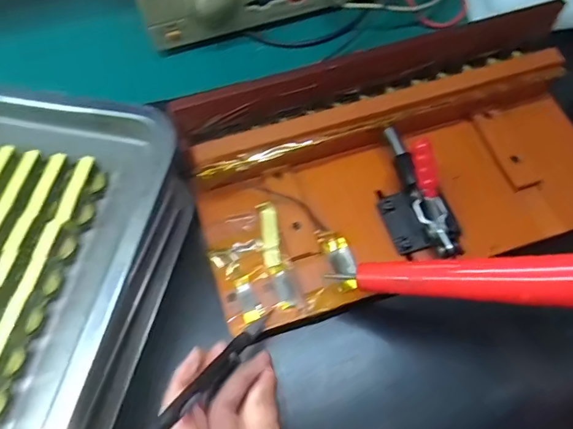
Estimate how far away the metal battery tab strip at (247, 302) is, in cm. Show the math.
Edge pixels: (240, 276), (255, 320)
True size ~ 3.6 cm
Apparent size = sqrt((255 - 240)**2 + (320 - 276)**2) = 46 px
Focal length ~ 430 px
Distance = focal length * true size / apparent size = 430 * 3.6 / 46 = 33.7 cm
